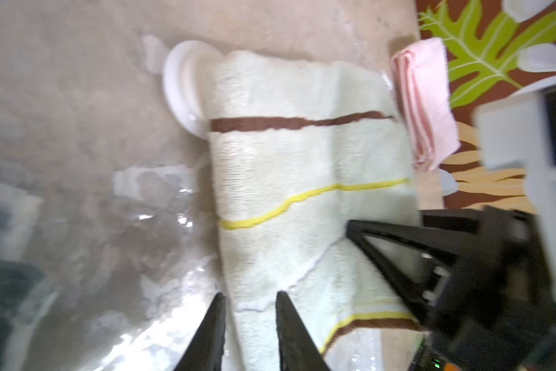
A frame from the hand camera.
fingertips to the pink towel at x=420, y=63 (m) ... 0.412
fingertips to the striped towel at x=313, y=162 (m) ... 0.098
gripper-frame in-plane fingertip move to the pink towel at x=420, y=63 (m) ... 0.257 to the right, then 0.098 up
